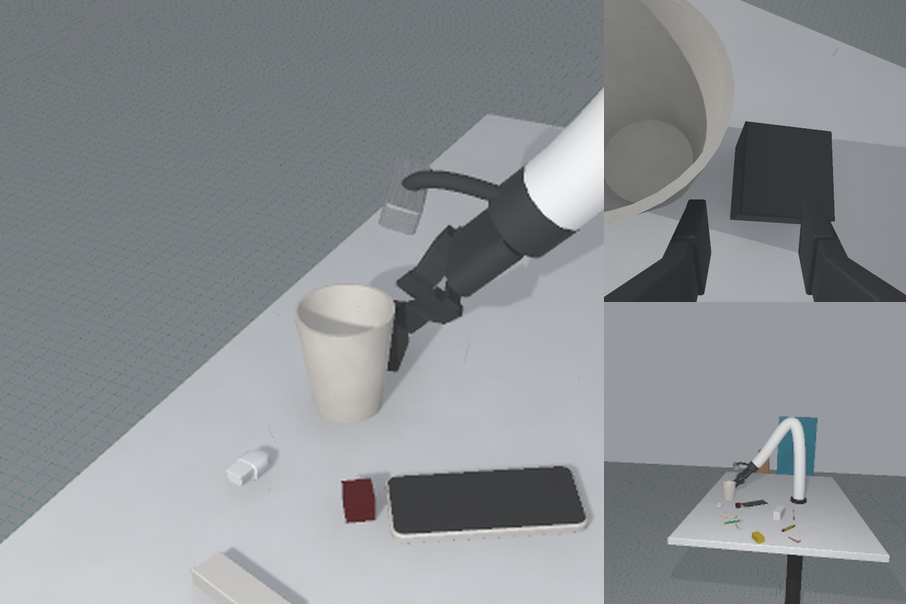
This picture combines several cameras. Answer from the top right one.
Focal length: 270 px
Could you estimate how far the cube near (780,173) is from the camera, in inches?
5.1 in
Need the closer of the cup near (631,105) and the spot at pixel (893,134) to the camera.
the cup near (631,105)
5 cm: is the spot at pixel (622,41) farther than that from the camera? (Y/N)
Y
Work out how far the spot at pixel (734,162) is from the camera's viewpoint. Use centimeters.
16.9 cm
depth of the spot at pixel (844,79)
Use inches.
8.2 in
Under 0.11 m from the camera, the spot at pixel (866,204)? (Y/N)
N
